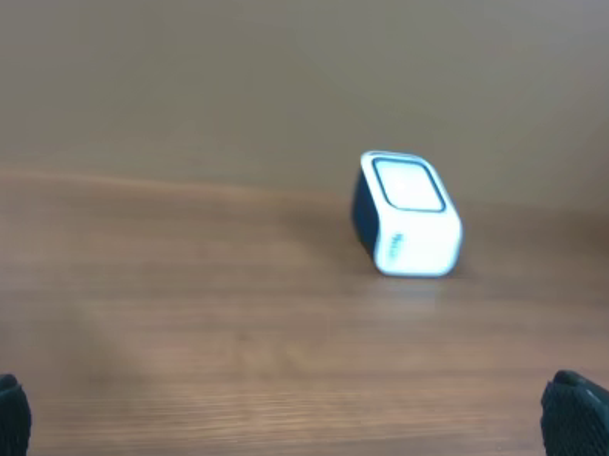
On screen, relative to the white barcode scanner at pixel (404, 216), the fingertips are lower.
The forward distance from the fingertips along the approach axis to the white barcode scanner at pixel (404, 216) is 14.7 in.
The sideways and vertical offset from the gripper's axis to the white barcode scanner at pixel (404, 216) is 4.4 in right and 5.4 in down.
